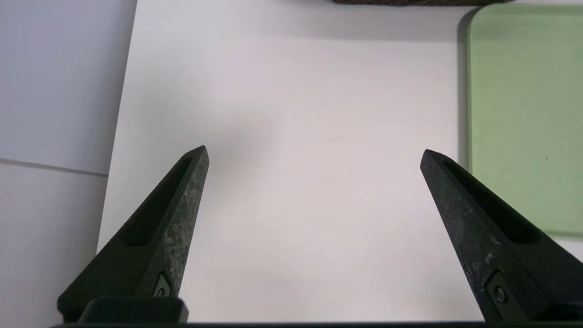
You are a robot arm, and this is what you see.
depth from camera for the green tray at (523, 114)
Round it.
0.33 metres
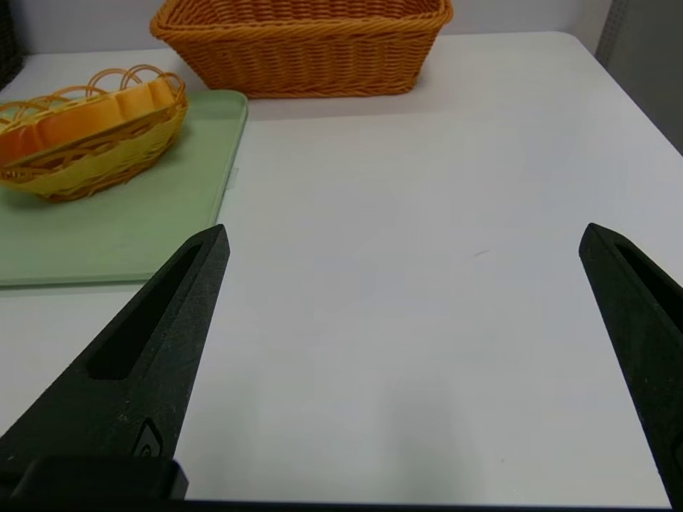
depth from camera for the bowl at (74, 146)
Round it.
0.34 metres
